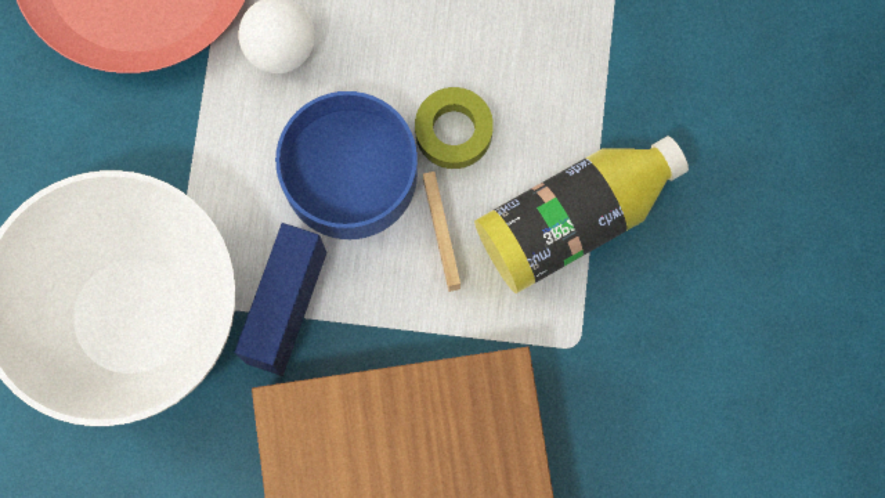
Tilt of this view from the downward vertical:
12°
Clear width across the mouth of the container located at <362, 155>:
97 millimetres
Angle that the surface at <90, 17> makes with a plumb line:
90°
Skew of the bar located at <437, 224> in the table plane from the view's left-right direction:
77°
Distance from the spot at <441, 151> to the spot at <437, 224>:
57 millimetres
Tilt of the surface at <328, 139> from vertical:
90°
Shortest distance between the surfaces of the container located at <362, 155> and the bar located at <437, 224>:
4 millimetres
